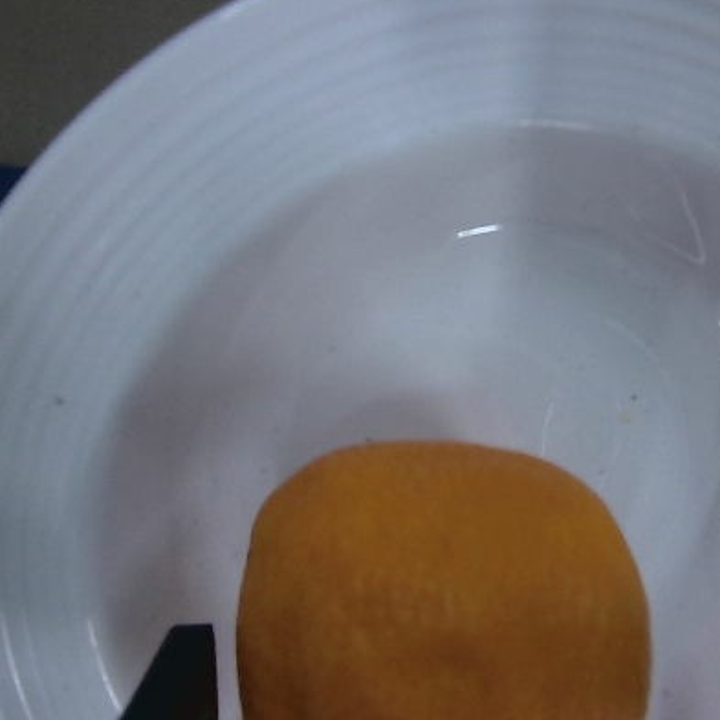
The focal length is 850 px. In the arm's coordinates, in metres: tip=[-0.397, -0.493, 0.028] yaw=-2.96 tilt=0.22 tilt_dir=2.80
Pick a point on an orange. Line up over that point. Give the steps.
Orange: at (442, 621)
Going straight down, the gripper lands at: (466, 647)
Gap right in the image ≈ -0.010 m
Gap up in the image ≈ 0.020 m
Image right, in the arm's axes = (cos(yaw), sin(yaw)) = (cos(-2.96), sin(-2.96)) = (-0.984, -0.181)
Image up, in the arm's axes = (-sin(yaw), cos(yaw)) = (0.181, -0.984)
Move = gap right * image right + gap up * image up = -0.010 * (-0.984, -0.181) + 0.020 * (0.181, -0.984) = (0.013, -0.018) m
Target = tip + move = (-0.397, -0.493) + (0.013, -0.018) = (-0.384, -0.511) m
Length of the move = sqrt(0.013^2 + (-0.018)^2) = 0.022 m
Lined up already (within 0.02 m)? 0.022 >= 0.02, so no
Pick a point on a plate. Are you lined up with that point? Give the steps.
Plate: at (589, 202)
Going straight down, the gripper lands at: (466, 647)
Gap right in the image ≈ 0.028 m
Gap up in the image ≈ 0.081 m
Image right, in the arm's axes = (cos(yaw), sin(yaw)) = (cos(-2.96), sin(-2.96)) = (-0.984, -0.181)
Image up, in the arm's axes = (-sin(yaw), cos(yaw)) = (0.181, -0.984)
Move = gap right * image right + gap up * image up = 0.028 * (-0.984, -0.181) + 0.081 * (0.181, -0.984) = (-0.013, -0.085) m
Target = tip + move = (-0.397, -0.493) + (-0.013, -0.085) = (-0.410, -0.578) m
Length of the move = sqrt((-0.013)^2 + (-0.085)^2) = 0.086 m
Lined up (within 0.02 m)? 0.086 >= 0.02, so no
